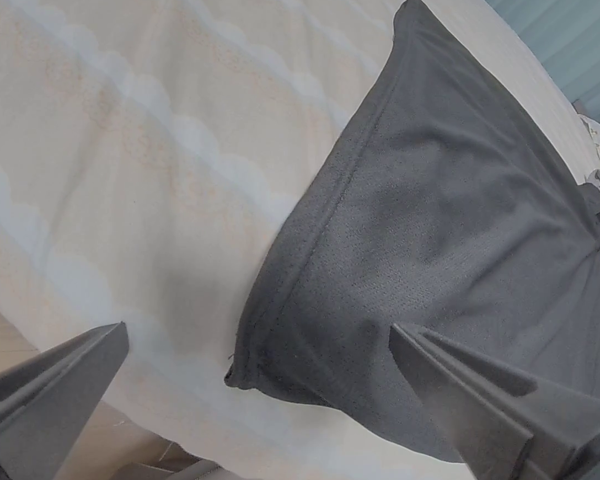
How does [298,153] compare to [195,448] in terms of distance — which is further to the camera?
[298,153]

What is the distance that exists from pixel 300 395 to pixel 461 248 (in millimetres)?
125

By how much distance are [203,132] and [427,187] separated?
0.429 ft

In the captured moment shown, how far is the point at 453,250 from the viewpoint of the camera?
0.537 feet

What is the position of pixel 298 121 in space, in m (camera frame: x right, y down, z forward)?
(0.000, -0.063, 0.144)

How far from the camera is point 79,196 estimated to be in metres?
0.086

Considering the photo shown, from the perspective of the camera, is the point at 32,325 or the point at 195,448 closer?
the point at 32,325

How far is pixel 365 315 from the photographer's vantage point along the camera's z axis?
12.8cm

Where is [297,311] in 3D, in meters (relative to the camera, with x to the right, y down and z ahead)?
(-0.001, 0.029, 0.118)

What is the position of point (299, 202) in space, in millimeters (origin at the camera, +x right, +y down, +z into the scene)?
(0, -17, 131)

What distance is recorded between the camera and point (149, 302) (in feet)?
0.306

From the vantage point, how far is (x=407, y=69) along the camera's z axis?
0.206 m

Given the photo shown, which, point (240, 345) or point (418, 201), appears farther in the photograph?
point (418, 201)

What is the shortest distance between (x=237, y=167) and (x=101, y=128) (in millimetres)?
61

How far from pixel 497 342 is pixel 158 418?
7.87 inches

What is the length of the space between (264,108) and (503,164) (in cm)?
21.4

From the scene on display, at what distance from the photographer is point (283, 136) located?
5.37 inches

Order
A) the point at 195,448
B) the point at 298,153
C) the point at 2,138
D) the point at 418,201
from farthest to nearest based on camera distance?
1. the point at 418,201
2. the point at 298,153
3. the point at 195,448
4. the point at 2,138

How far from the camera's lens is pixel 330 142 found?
150 millimetres

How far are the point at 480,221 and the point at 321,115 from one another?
13.0 cm

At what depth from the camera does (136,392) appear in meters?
0.093

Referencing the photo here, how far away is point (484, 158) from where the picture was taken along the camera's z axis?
0.209 meters

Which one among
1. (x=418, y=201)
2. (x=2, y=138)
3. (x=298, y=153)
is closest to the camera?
(x=2, y=138)
